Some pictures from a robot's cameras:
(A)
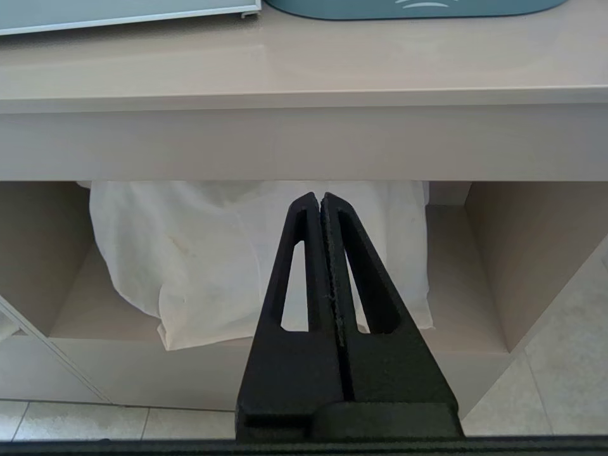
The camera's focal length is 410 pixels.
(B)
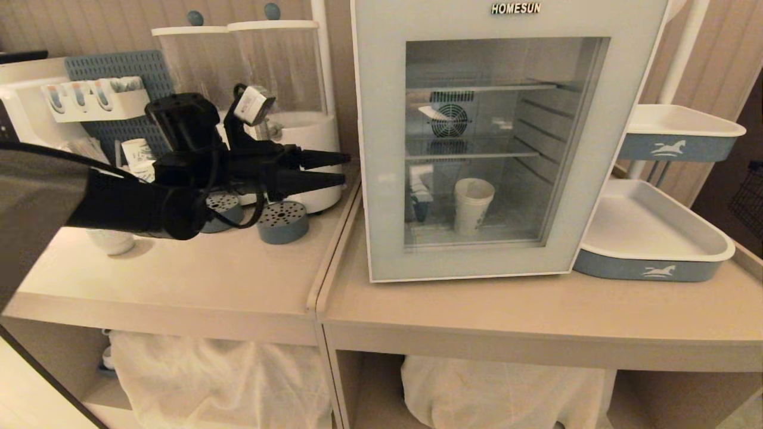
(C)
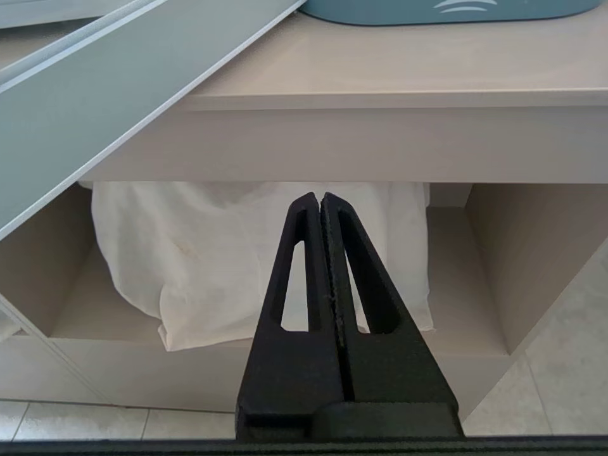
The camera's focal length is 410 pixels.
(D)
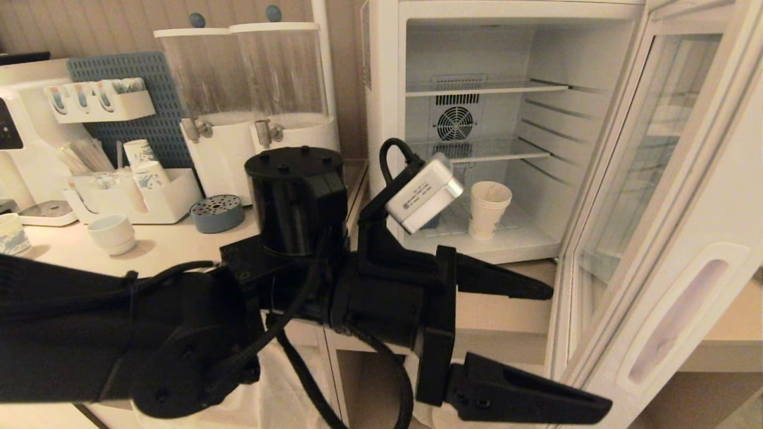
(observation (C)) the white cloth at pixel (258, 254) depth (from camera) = 64 centimetres.
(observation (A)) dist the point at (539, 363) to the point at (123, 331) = 102 centimetres.
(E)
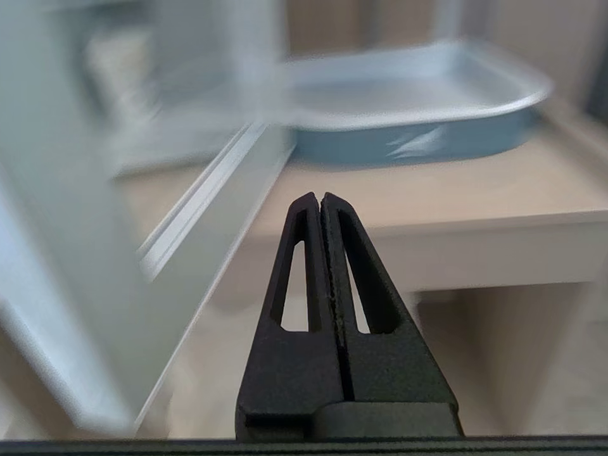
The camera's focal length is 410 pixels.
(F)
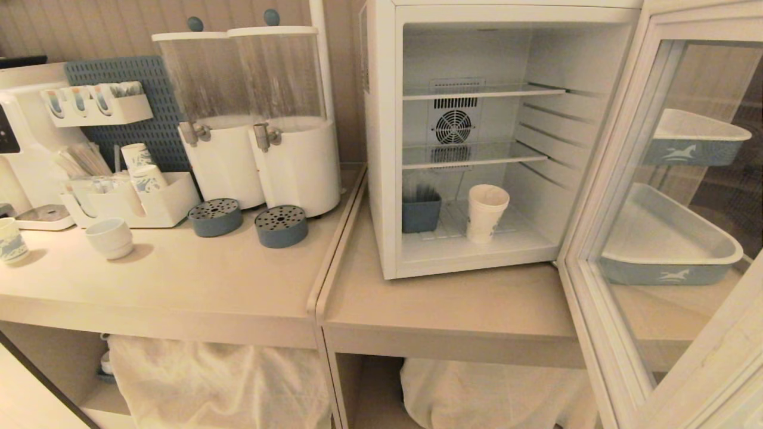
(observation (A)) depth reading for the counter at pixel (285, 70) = 35 centimetres.
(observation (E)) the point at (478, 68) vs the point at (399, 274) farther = The point at (478, 68).
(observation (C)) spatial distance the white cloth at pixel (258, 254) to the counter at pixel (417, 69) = 37 centimetres.
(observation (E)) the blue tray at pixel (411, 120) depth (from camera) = 48 centimetres.
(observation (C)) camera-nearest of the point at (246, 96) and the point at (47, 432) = The point at (246, 96).
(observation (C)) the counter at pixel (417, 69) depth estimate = 36 centimetres.
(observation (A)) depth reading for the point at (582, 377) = 107 centimetres.
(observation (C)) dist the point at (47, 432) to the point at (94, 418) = 11 centimetres.
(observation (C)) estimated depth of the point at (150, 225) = 62 centimetres.
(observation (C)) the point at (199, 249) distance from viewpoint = 64 centimetres.
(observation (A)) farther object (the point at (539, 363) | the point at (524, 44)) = The point at (539, 363).
